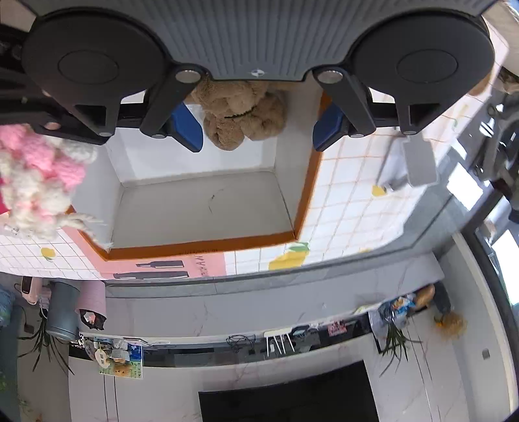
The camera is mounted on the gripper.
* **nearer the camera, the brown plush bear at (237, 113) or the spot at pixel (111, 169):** The brown plush bear at (237, 113)
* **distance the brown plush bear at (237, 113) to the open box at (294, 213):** 11.5 centimetres
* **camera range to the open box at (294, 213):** 24.4 centimetres
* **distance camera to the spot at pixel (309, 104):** 16.7 centimetres
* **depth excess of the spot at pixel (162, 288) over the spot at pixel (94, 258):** 101.4 centimetres
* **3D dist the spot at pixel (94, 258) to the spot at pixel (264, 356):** 153.5 centimetres
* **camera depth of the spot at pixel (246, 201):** 27.7 centimetres
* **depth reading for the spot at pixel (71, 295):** 124.5 centimetres
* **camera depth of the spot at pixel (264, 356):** 151.6 centimetres
